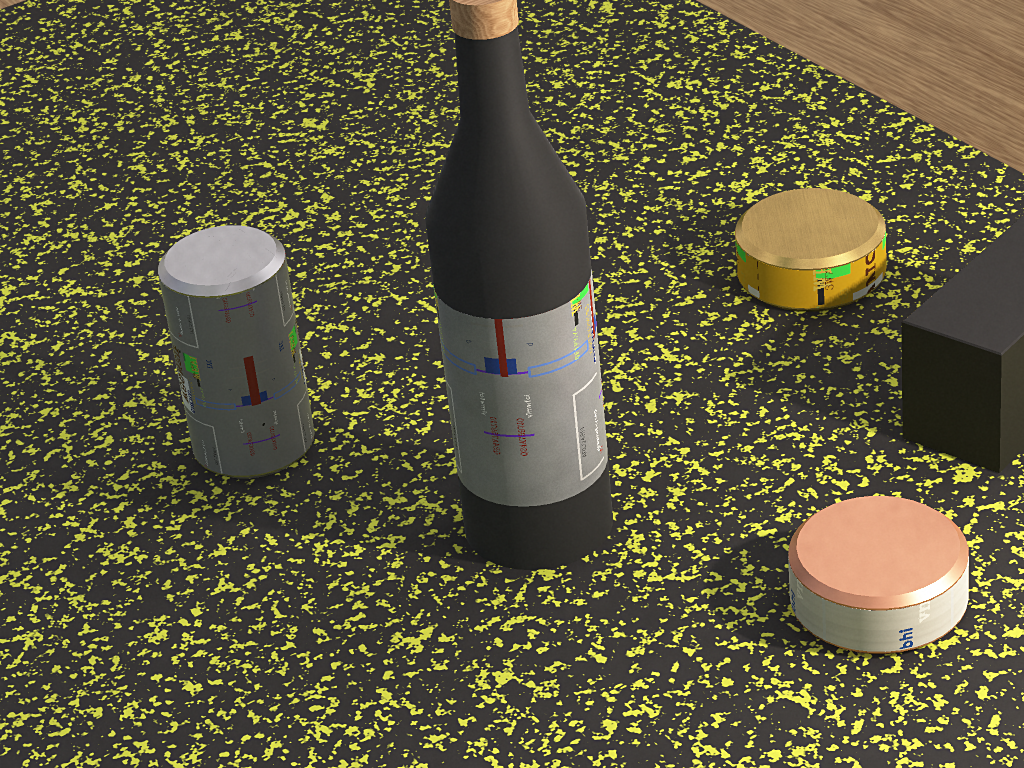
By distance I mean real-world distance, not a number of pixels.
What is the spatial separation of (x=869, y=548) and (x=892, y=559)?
0.014 metres

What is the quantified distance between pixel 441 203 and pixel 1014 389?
1.038 feet

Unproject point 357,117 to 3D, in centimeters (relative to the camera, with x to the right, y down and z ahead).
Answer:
(-10.1, -17.3, 172.8)

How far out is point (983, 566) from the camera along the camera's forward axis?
4.246ft

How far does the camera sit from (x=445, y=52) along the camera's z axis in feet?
5.881

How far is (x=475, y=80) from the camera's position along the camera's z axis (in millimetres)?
1195

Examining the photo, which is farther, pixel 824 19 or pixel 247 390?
pixel 824 19

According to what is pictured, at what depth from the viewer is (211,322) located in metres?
1.349

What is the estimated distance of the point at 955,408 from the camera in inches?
53.16

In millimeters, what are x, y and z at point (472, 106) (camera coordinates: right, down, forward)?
(-18, -126, 1204)

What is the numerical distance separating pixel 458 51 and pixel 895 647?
34.3 centimetres

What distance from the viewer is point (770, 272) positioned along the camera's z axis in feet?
4.863

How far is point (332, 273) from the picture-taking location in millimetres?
1572

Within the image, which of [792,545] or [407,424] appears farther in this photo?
[407,424]

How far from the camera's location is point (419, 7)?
1.852m

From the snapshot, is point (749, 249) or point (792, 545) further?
point (749, 249)

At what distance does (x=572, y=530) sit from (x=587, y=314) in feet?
0.386

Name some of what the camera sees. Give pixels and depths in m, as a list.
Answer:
- can (237, 350): 1.359 m
